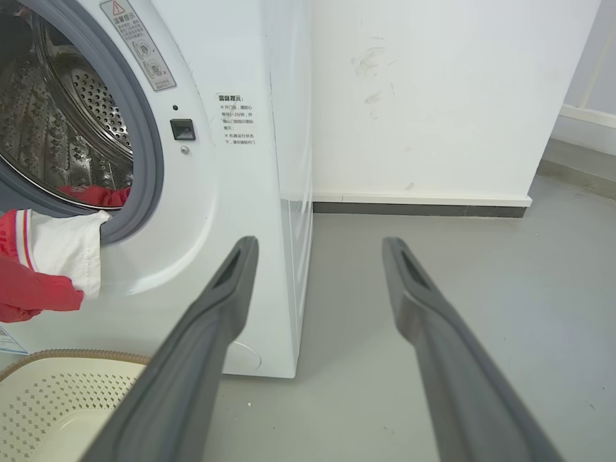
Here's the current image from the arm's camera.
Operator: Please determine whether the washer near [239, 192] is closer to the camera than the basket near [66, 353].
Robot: yes
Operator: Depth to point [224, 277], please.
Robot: 94 mm
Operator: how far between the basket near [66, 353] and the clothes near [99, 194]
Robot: 261 mm
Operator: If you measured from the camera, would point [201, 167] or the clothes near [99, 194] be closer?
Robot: point [201, 167]
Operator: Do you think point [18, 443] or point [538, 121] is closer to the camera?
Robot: point [18, 443]
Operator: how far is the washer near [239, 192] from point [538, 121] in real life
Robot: 877 mm
